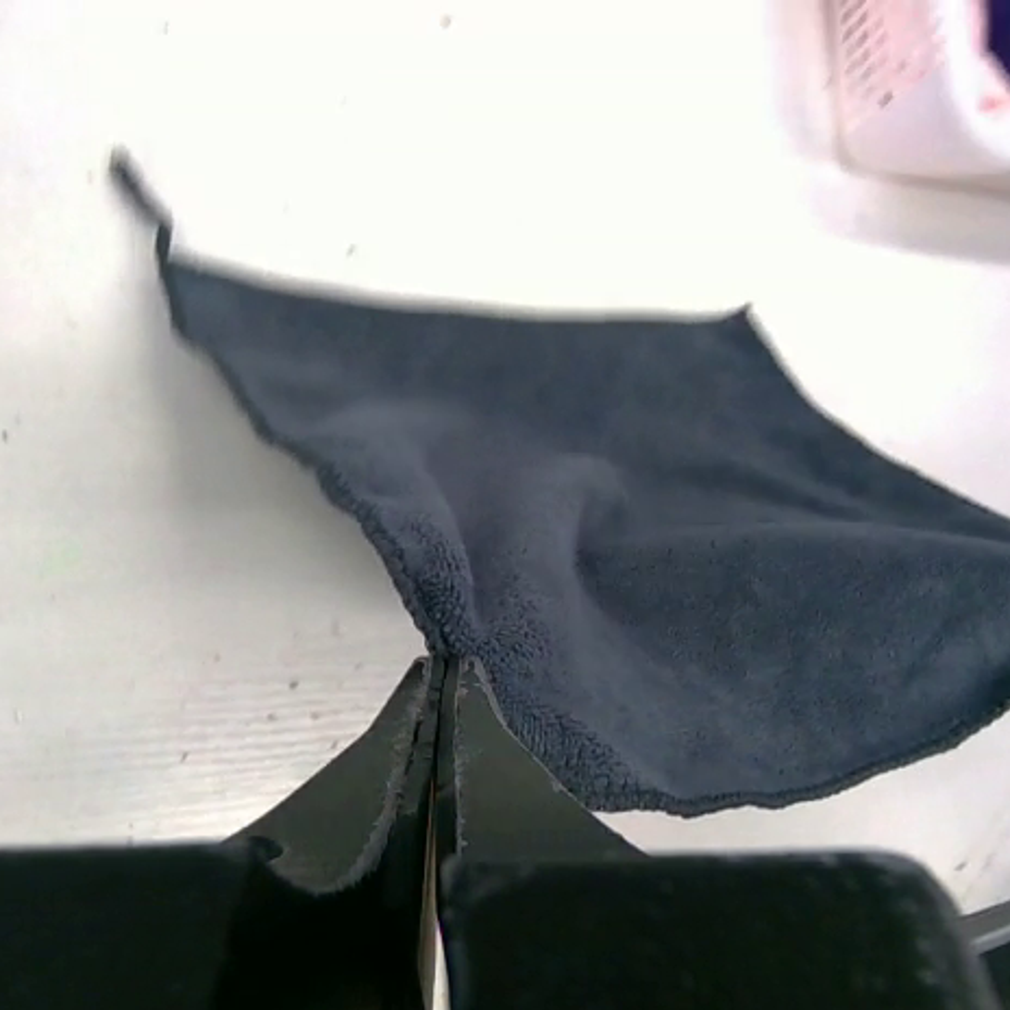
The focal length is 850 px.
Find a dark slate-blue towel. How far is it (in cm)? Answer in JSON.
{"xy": [791, 625], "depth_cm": 28.6}
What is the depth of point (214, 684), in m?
0.337
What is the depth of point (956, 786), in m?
0.522
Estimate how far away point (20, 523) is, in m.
0.310
